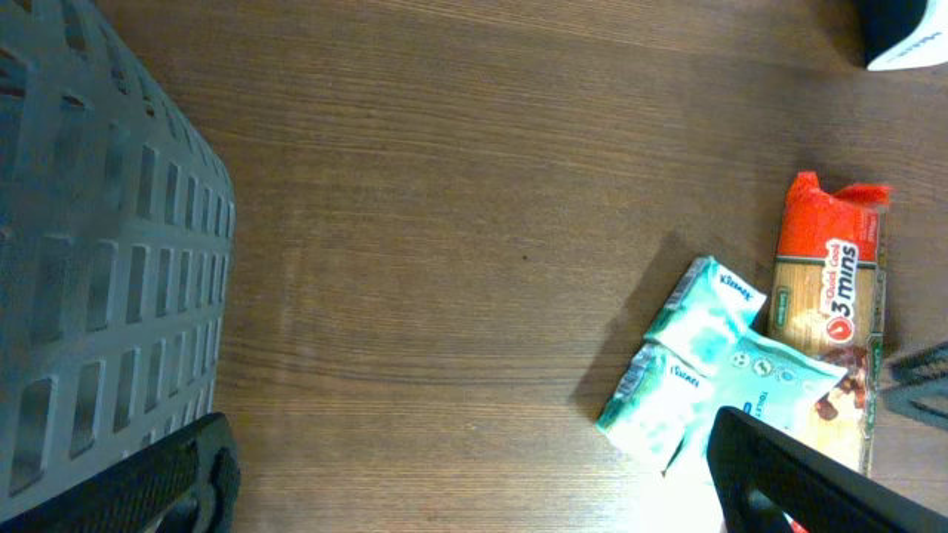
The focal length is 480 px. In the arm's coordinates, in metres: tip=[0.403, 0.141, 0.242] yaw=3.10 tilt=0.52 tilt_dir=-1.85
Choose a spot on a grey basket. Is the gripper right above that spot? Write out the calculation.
Grey basket: at (116, 193)
Where the gripper would land: (426, 331)
Error right in the picture ≈ -0.104 m
Error up in the picture ≈ 0.059 m
Picture right, in the arm's axes = (cos(yaw), sin(yaw)) = (cos(3.10), sin(3.10)) = (-0.999, 0.042)
Picture up, in the arm's axes = (-sin(yaw), cos(yaw)) = (-0.042, -0.999)
Move = error right * picture right + error up * picture up = -0.104 * (-0.999, 0.042) + 0.059 * (-0.042, -0.999) = (0.101, -0.063) m
New position = tip + move = (0.403, 0.141) + (0.101, -0.063) = (0.504, 0.078) m
Distance to move = sqrt(0.101^2 + (-0.063)^2) = 0.119 m
Lined up (within 0.02 m)? 0.119 >= 0.02, so no
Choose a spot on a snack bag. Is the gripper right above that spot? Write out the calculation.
Snack bag: at (827, 302)
Where the gripper would land: (426, 331)
Error right in the picture ≈ 0.291 m
Error up in the picture ≈ 0.023 m
Picture right, in the arm's axes = (cos(yaw), sin(yaw)) = (cos(3.10), sin(3.10)) = (-0.999, 0.042)
Picture up, in the arm's axes = (-sin(yaw), cos(yaw)) = (-0.042, -0.999)
Move = error right * picture right + error up * picture up = 0.291 * (-0.999, 0.042) + 0.023 * (-0.042, -0.999) = (-0.292, -0.011) m
New position = tip + move = (0.403, 0.141) + (-0.292, -0.011) = (0.111, 0.130) m
Distance to move = sqrt((-0.292)^2 + (-0.011)^2) = 0.292 m
Lined up (within 0.02 m)? 0.292 >= 0.02, so no
